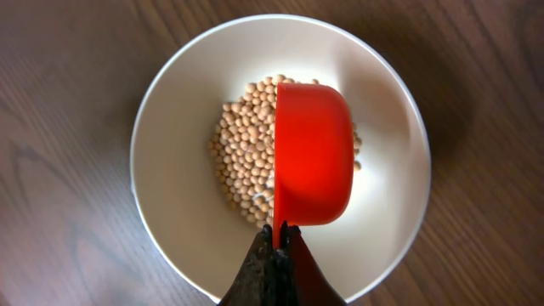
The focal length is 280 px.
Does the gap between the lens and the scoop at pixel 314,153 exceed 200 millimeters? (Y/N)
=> N
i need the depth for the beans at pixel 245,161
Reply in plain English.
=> As far as I can tell, the beans at pixel 245,161 are 214 millimeters from the camera.
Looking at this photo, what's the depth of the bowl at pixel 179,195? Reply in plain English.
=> The distance between the lens and the bowl at pixel 179,195 is 194 millimeters.
